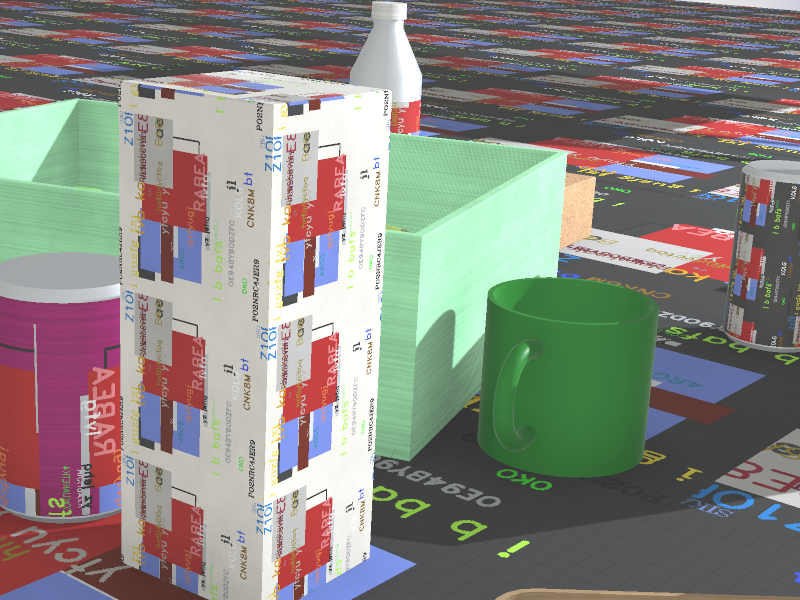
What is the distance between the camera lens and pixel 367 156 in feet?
1.736

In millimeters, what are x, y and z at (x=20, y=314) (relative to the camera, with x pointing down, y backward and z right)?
(6, -580, -164)

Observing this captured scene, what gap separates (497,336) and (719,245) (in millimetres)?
581

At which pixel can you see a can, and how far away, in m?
(60, 387), 0.587 m

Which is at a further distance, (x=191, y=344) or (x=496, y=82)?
(x=496, y=82)

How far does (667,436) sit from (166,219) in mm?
351

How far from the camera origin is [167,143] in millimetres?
510

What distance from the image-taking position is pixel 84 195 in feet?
2.396

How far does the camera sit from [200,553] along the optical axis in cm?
54.5

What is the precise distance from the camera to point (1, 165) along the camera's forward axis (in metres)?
0.982

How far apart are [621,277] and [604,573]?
52.7 centimetres

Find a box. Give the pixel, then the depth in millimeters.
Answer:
(249, 328), 504 millimeters

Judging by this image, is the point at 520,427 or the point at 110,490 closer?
the point at 110,490

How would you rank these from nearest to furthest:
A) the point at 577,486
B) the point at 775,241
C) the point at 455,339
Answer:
the point at 577,486 → the point at 455,339 → the point at 775,241

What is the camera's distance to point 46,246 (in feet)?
2.452

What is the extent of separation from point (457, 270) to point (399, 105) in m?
0.446

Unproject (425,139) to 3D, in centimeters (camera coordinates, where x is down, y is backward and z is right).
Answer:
(-11.5, -96.7, 1.8)

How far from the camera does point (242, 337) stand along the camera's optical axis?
1.665 feet

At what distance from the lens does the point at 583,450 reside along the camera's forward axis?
2.249ft
